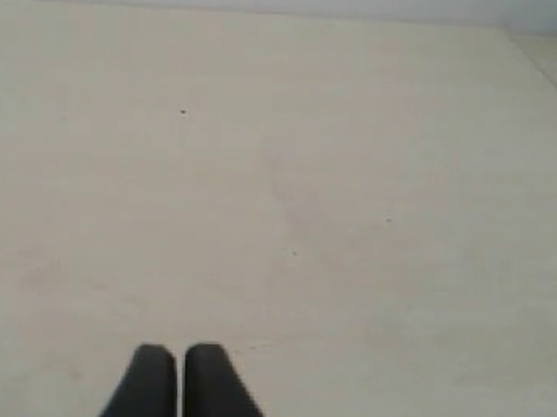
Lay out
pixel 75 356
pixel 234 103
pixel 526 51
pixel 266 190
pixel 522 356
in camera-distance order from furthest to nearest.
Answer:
1. pixel 526 51
2. pixel 234 103
3. pixel 266 190
4. pixel 522 356
5. pixel 75 356

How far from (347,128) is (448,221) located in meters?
0.107

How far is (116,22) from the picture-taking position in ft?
2.028

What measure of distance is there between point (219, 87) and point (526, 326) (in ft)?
0.872

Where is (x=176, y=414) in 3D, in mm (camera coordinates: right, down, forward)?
(-13, 26, 97)

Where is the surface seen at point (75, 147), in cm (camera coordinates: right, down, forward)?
(-12.2, -3.7, 45.7)

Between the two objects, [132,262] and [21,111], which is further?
[21,111]

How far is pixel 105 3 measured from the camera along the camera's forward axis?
0.645 m

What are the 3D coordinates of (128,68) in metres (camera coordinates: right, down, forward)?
(-0.108, -0.101, 0.554)

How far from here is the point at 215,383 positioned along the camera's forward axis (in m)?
0.104

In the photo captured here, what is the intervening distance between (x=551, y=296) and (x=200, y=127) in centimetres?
22.8

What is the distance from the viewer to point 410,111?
568 mm

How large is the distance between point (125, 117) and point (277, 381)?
230 mm

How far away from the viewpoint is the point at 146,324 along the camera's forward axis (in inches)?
13.73

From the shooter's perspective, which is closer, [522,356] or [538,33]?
[522,356]

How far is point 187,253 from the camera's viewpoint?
1.295ft

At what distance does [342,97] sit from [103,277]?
0.869 feet

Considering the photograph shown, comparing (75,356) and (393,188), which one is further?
(393,188)

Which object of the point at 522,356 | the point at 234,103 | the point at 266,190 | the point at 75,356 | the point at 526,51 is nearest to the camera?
the point at 75,356

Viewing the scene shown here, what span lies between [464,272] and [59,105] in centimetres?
26.9

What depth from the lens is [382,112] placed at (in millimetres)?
559

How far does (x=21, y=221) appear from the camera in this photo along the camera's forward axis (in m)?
0.392

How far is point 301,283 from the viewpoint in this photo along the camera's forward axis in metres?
0.391
